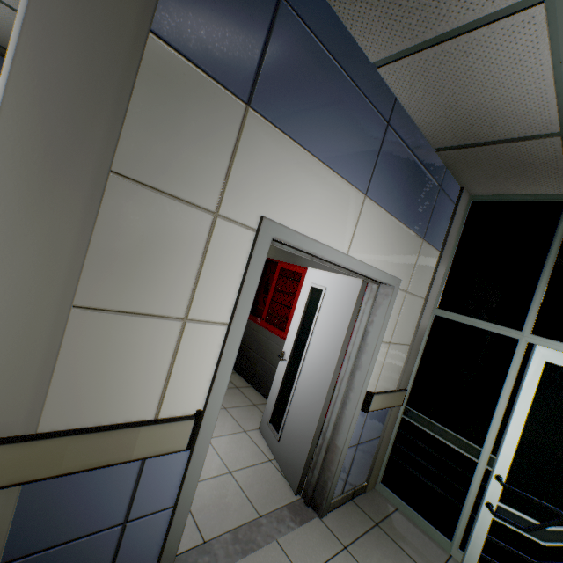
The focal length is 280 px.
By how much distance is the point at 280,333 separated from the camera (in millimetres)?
3977

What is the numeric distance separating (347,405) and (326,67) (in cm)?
244

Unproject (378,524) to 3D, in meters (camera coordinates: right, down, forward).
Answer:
(0.89, 2.22, 2.57)

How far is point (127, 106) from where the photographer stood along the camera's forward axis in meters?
0.96

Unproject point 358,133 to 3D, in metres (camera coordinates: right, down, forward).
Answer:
(0.48, -0.92, 1.74)

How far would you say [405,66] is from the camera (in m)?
1.63

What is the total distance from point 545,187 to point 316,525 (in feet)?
11.3

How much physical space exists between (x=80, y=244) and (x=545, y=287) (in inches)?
128

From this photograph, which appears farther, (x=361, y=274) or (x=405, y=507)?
(x=405, y=507)

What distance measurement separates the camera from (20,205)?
2.78 ft

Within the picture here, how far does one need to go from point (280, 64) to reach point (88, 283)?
4.15ft

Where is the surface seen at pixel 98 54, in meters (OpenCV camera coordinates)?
(-0.57, -0.71, 0.88)

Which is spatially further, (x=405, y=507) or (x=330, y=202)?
(x=405, y=507)

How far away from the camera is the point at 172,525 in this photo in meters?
1.45

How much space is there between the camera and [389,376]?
9.04ft

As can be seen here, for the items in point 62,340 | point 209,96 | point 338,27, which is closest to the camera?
point 62,340

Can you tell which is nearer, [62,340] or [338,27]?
[62,340]

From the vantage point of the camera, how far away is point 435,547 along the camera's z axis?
2506mm

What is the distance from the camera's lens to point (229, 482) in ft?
8.30

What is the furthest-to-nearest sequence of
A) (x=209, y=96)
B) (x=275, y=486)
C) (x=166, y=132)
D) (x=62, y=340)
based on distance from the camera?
(x=275, y=486)
(x=209, y=96)
(x=166, y=132)
(x=62, y=340)

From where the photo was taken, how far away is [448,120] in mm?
1963

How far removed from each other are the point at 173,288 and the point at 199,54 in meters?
0.93

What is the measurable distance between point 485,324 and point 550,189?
1270mm
